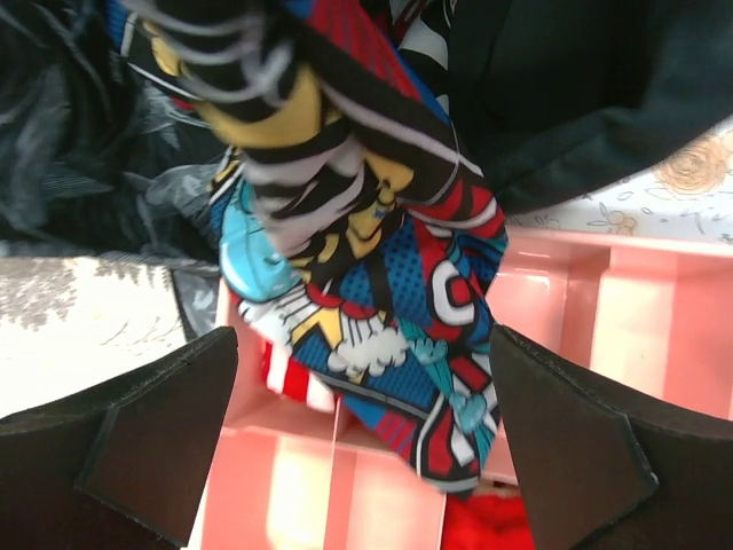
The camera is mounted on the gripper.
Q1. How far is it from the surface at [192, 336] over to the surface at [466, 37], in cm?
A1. 25.9 centimetres

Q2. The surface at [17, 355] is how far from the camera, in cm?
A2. 35.1 centimetres

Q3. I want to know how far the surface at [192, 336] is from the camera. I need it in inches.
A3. 12.3 inches

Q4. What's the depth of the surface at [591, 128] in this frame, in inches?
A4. 4.4 inches

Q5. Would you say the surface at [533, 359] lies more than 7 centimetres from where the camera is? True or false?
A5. True

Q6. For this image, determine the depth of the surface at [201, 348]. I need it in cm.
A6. 11.9 centimetres

